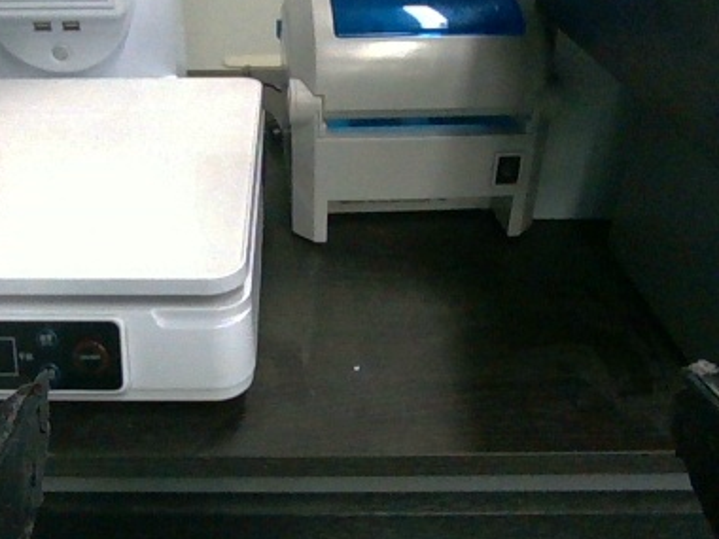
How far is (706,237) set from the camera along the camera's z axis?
16.57 inches

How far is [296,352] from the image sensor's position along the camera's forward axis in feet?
1.459

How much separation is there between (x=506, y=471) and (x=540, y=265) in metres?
0.183

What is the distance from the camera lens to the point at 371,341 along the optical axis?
18.06 inches

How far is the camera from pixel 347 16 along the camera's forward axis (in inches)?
19.39

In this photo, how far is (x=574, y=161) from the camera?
21.39 inches

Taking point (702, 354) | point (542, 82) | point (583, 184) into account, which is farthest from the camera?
point (583, 184)

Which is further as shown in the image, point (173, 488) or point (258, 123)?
point (258, 123)

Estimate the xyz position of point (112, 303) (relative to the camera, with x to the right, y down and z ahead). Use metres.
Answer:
(-0.118, 0.016, 0.353)

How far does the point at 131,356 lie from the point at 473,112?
27.4 centimetres

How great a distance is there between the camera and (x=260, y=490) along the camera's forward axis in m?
0.383

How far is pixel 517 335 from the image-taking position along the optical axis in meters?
0.467

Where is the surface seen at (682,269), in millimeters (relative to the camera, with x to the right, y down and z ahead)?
(181, -1, 450)

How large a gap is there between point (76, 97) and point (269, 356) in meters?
0.254

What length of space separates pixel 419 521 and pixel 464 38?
0.290 meters

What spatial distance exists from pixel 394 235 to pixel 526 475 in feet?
0.716

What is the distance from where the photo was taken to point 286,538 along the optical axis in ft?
1.326

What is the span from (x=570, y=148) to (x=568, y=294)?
0.342 feet

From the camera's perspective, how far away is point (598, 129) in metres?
0.529

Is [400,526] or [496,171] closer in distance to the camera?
[400,526]

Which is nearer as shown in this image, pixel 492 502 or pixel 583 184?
pixel 492 502

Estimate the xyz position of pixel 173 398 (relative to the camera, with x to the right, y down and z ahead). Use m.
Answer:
(-0.094, 0.065, 0.379)

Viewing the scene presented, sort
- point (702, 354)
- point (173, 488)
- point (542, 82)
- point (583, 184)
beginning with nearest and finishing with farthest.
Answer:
point (173, 488)
point (702, 354)
point (542, 82)
point (583, 184)
